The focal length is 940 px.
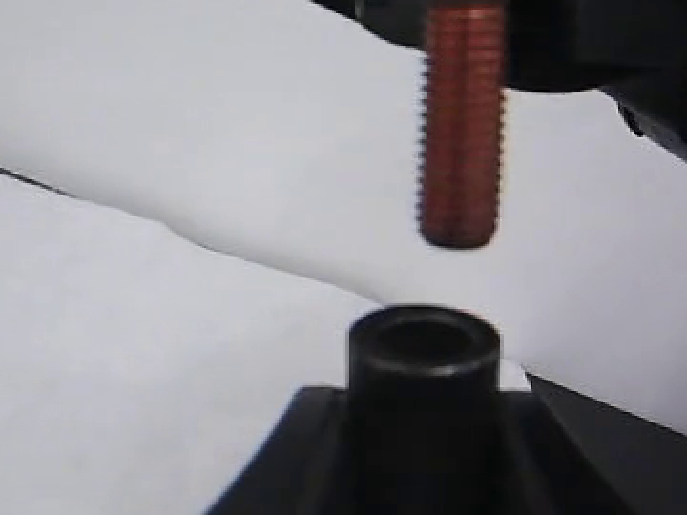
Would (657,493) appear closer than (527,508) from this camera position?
No

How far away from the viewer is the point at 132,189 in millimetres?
750

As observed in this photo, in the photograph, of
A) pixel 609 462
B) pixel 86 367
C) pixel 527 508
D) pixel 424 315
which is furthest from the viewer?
pixel 609 462

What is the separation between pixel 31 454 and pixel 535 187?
38.2cm

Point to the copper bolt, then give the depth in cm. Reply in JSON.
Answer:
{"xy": [458, 136], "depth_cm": 10.0}

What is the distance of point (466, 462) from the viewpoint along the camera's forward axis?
103mm

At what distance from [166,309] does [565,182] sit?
295 mm

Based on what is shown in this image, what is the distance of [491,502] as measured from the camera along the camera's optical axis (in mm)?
107

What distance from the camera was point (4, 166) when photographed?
29.96 inches

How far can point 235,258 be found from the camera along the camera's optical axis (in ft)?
2.467

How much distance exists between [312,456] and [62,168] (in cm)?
69.9

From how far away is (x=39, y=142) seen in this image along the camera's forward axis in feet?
2.453

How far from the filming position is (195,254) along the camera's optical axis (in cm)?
74.2

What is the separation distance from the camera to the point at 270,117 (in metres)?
0.701

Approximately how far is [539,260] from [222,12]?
297mm

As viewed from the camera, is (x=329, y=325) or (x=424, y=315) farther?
(x=329, y=325)

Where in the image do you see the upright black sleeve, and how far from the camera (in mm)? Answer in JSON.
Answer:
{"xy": [420, 487], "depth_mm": 102}

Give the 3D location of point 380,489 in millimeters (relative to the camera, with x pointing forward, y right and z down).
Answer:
(104, 4, 25)

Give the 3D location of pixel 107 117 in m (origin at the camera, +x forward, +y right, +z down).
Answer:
(0.727, -0.179, -0.108)
